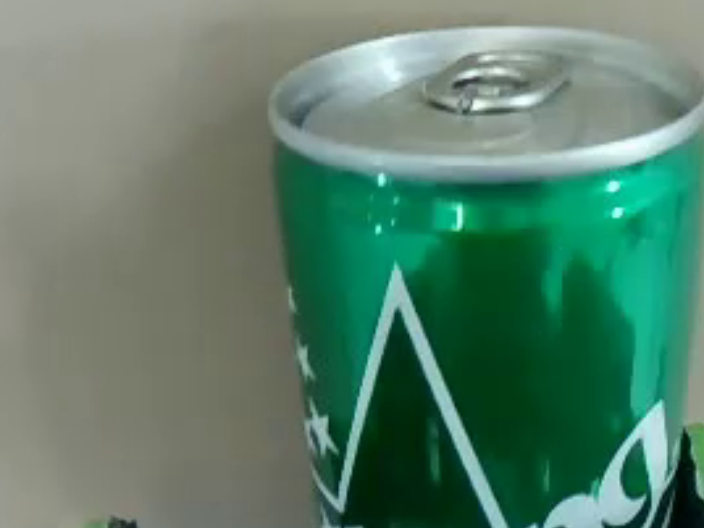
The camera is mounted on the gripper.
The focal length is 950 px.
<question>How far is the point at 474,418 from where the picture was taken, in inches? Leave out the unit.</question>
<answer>3.9</answer>
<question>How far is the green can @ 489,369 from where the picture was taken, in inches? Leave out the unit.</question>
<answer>3.8</answer>
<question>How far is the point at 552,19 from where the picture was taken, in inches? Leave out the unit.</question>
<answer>5.3</answer>
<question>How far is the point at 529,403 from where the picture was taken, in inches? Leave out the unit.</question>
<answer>3.9</answer>
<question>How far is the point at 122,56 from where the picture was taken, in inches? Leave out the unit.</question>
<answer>5.1</answer>
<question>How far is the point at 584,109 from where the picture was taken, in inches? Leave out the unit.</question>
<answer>3.9</answer>
